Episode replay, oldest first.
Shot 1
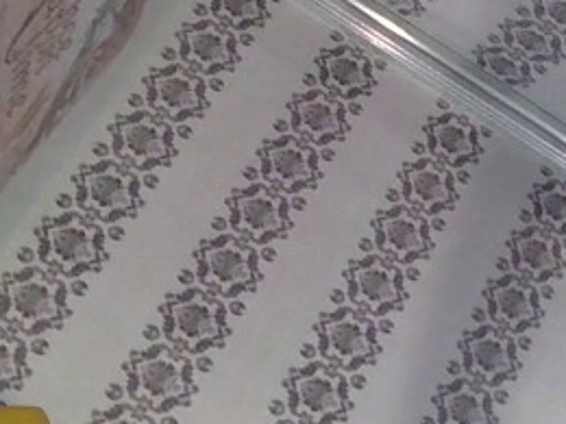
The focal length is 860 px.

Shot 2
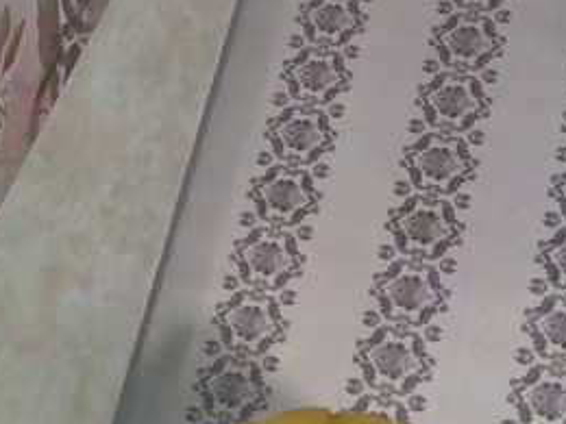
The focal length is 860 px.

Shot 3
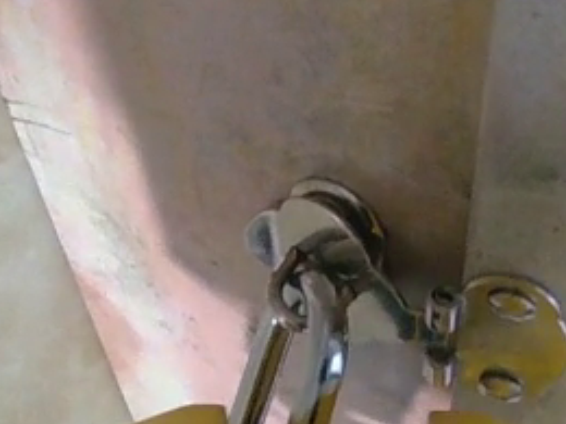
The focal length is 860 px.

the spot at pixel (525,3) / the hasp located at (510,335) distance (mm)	40
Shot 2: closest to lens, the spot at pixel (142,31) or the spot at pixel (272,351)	spot at pixel (142,31)
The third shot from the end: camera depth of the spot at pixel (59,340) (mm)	775
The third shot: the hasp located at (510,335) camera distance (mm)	89
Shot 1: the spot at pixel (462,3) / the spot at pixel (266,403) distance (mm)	423
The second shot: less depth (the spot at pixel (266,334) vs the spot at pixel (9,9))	spot at pixel (9,9)
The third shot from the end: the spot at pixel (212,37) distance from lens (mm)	869
